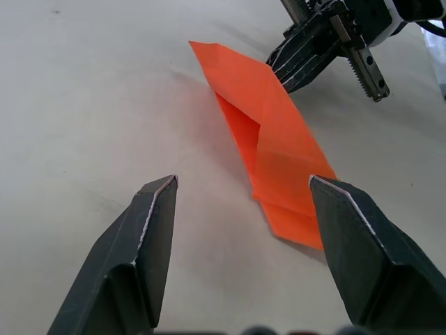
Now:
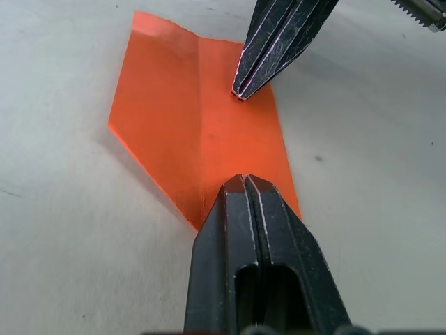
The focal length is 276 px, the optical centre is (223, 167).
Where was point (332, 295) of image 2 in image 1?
on the gripper
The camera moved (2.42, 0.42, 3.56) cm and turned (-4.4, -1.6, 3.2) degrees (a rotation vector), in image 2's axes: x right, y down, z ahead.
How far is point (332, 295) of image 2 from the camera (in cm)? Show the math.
Same point in image 1: it moves with the camera, so can't triangulate
Depth ≈ 5.6 cm
